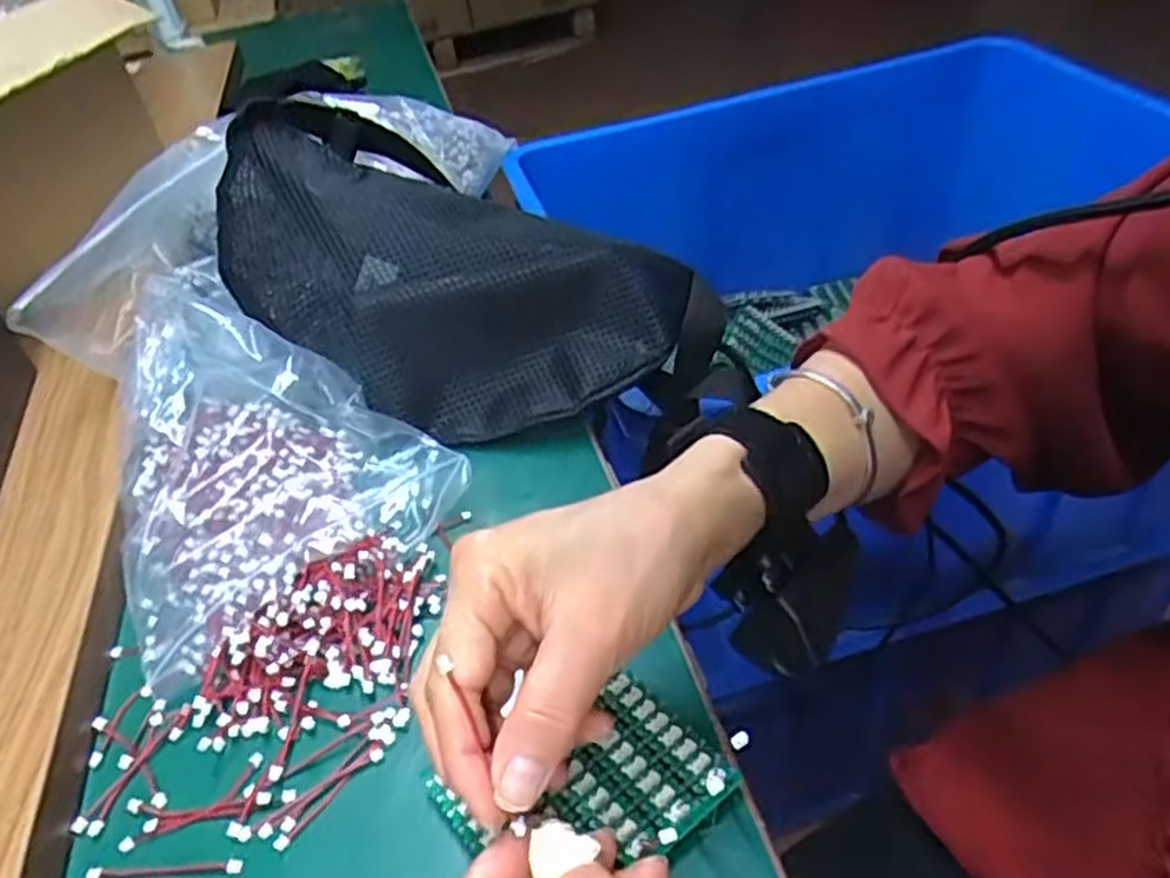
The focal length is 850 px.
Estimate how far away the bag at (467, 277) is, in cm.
48.8
